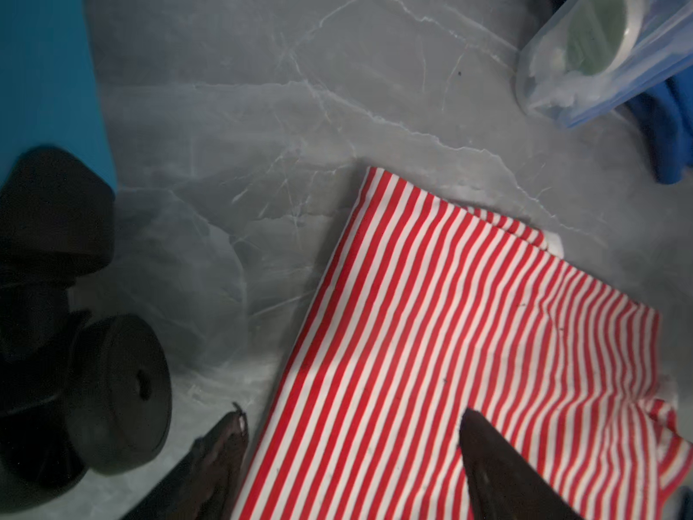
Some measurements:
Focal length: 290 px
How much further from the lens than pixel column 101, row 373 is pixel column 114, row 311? It's 4.9 centimetres deeper.
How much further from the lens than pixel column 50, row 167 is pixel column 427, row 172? It's 10.6 centimetres deeper.
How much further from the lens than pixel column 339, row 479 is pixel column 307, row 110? It's 2.4 centimetres deeper.
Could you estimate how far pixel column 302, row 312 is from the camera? Close to 17.1 centimetres.
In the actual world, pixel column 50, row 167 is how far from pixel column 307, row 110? I get 12.9 centimetres.
